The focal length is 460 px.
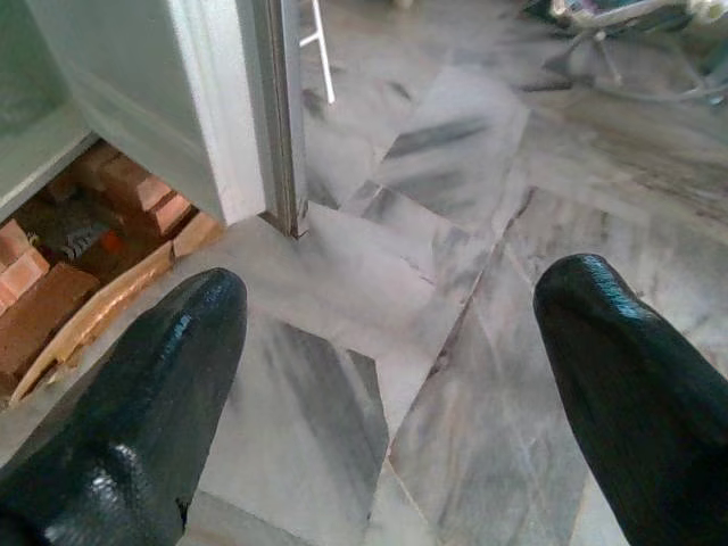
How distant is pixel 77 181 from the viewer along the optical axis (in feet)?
2.977

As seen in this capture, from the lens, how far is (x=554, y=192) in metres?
1.212

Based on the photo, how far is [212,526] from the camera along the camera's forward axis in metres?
0.706

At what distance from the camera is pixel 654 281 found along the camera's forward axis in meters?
1.057

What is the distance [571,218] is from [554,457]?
1.992 feet

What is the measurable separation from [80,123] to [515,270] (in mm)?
924

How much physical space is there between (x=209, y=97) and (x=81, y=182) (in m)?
0.523

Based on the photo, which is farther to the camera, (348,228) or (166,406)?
(348,228)

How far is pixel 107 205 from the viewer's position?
938 mm

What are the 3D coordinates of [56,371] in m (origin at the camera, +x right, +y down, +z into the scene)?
(-0.522, 0.176, 0.788)

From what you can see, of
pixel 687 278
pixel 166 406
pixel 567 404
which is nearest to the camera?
pixel 166 406

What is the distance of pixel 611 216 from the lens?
1178mm

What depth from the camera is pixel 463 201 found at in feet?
3.808

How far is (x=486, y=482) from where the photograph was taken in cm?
77.1

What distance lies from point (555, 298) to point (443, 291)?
909 millimetres

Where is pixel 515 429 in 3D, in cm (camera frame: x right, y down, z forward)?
(27.6, 28.9, 82.9)

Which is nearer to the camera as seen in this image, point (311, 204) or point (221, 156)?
point (221, 156)

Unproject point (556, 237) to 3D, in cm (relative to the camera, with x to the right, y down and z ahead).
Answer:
(46.9, -7.5, 111.5)

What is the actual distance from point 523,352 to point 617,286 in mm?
897

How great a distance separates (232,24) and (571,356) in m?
0.535

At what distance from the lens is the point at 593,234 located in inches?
44.58

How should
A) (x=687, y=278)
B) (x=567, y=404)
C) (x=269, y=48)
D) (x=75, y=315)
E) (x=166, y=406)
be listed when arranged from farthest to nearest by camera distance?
(x=687, y=278) → (x=75, y=315) → (x=269, y=48) → (x=567, y=404) → (x=166, y=406)
